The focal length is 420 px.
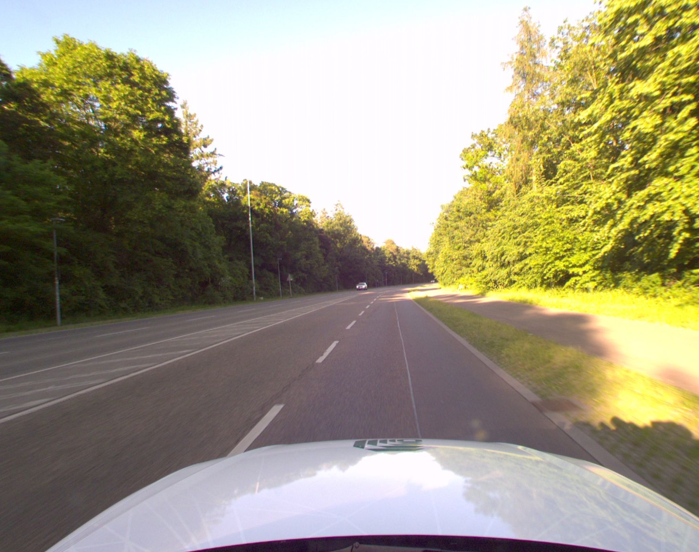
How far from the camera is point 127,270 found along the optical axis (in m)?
31.9

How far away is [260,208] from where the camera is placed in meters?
51.9

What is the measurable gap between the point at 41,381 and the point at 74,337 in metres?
8.55

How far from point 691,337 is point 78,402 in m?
11.8

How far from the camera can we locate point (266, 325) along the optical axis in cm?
1698

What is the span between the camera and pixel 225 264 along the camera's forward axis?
4673 cm

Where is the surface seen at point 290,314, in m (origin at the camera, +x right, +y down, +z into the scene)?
(-3.04, 2.05, 22.69)

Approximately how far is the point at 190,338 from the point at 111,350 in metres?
2.28

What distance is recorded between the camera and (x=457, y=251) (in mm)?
49560

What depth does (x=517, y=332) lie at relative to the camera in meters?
11.2

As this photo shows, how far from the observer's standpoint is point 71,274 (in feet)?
80.0

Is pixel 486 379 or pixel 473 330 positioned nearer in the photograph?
pixel 486 379

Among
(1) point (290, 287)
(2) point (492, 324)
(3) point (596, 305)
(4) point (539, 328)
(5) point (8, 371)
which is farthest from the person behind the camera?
(1) point (290, 287)

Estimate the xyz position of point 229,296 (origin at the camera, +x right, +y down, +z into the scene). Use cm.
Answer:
(-1183, 209, 4310)

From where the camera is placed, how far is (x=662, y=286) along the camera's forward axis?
16.6 m

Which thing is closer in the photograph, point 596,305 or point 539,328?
point 539,328

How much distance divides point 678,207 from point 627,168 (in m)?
2.90

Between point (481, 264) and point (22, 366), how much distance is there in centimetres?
3992

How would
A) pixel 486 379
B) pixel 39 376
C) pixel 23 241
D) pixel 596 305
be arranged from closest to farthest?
pixel 486 379, pixel 39 376, pixel 596 305, pixel 23 241

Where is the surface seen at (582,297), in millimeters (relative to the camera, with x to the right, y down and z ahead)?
(10987, 1024, 18864)

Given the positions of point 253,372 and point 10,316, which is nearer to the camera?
point 253,372

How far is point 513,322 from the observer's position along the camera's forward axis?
14.2 metres

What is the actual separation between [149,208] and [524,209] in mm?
23888
